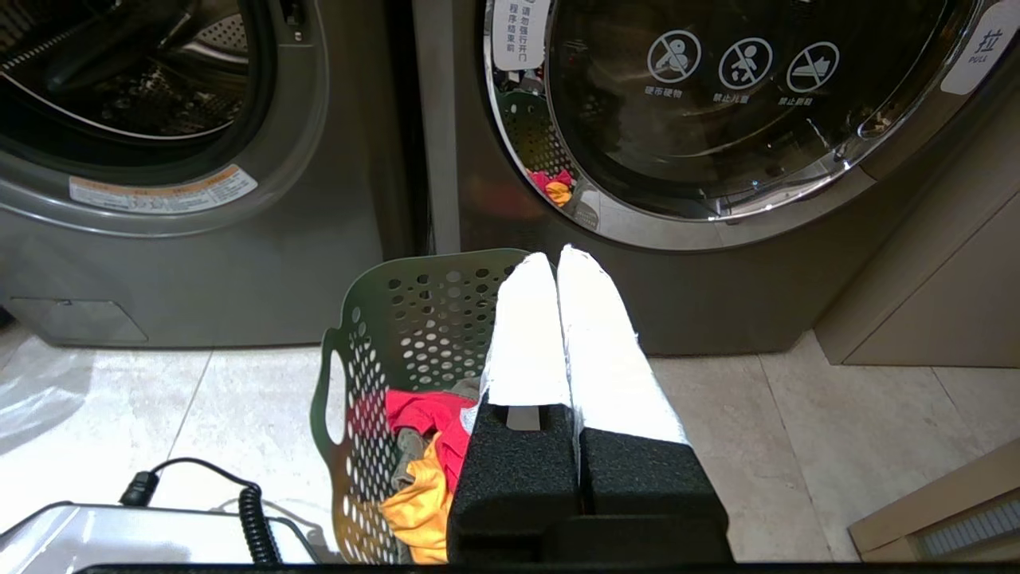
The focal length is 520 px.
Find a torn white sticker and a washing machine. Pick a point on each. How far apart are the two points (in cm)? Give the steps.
Torn white sticker: pixel (196, 196), depth: about 69.9 cm
Washing machine: pixel (710, 138), depth: about 60.3 cm
Offset in the image plane: about 66.5 cm
Depth offset = 69.9 - 60.3 = 9.6 cm
Total distance = sqrt(offset in the image plane^2 + depth offset^2) = sqrt(66.5^2 + 9.6^2) = 67.2 cm
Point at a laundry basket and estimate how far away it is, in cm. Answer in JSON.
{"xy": [409, 341], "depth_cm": 77.9}
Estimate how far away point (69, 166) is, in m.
0.672
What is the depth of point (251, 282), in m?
0.797
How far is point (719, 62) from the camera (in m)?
0.529
